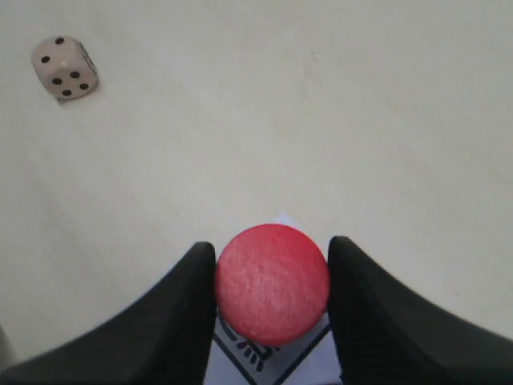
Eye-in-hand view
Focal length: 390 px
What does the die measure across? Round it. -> 3 cm
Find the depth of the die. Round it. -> 25 cm
